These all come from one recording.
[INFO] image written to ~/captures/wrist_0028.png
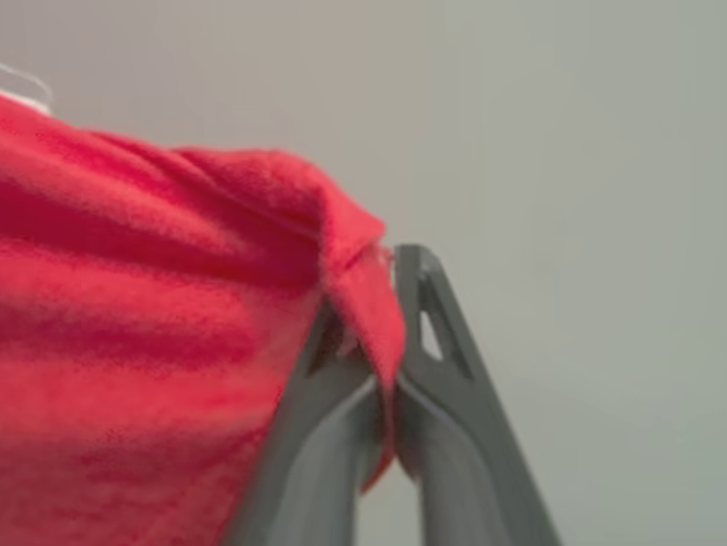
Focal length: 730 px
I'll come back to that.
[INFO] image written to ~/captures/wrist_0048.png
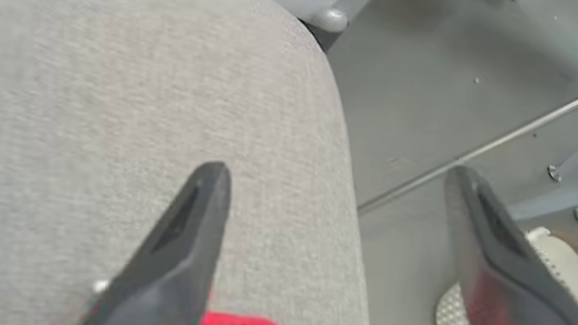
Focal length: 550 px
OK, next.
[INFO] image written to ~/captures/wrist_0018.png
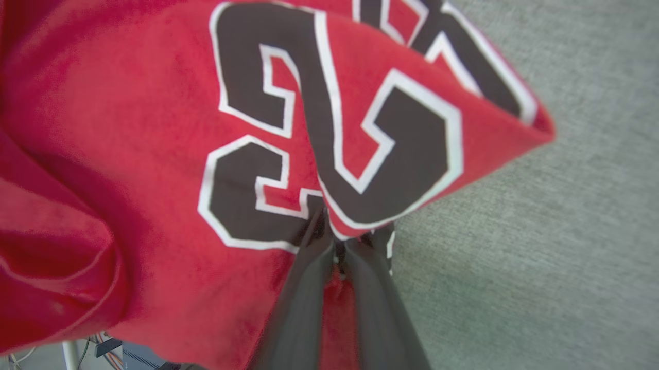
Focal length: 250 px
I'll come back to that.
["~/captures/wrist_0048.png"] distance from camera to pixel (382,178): 936 millimetres
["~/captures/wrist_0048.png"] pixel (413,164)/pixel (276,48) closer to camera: pixel (276,48)
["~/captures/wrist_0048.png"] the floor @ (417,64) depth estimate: 1125 millimetres
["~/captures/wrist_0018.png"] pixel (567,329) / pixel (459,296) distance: 38 millimetres
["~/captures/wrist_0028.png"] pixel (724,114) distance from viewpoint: 224 millimetres
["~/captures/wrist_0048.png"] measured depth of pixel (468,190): 96 millimetres
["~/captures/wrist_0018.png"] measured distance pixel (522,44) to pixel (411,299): 94 millimetres
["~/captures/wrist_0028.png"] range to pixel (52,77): 229 millimetres
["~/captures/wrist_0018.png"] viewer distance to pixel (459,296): 93 millimetres
